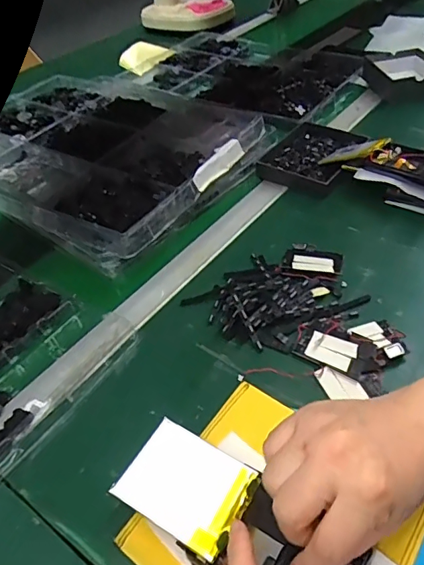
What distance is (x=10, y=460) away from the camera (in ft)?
1.29

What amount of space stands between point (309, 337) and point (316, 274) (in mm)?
80

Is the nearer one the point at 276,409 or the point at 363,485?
the point at 363,485

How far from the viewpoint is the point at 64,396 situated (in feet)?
1.40

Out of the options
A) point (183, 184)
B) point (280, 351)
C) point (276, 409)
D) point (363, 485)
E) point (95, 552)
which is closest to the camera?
point (363, 485)

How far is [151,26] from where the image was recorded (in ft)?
4.12

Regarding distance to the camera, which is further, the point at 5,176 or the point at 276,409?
the point at 5,176

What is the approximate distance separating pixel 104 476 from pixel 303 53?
3.072ft

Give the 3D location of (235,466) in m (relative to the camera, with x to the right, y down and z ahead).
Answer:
(0.017, 0.128, 0.333)

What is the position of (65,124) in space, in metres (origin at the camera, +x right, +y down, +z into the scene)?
(-0.228, -0.248, 0.737)

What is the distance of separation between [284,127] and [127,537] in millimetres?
623

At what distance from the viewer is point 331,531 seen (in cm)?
25.4

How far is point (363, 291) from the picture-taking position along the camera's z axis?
47.8 cm

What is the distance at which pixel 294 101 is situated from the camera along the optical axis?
78.1 cm

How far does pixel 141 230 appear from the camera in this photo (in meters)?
0.52

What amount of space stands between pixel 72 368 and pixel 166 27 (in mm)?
1105

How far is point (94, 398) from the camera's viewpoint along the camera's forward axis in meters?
0.42

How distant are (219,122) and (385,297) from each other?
1.353 ft

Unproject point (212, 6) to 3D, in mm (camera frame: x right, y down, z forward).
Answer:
(1, -712, 1178)

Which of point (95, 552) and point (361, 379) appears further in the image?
point (361, 379)

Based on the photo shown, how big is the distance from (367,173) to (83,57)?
1.23 meters

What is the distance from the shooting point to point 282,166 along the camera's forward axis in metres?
0.65

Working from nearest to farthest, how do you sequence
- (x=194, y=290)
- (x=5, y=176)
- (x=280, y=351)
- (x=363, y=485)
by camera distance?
1. (x=363, y=485)
2. (x=280, y=351)
3. (x=194, y=290)
4. (x=5, y=176)
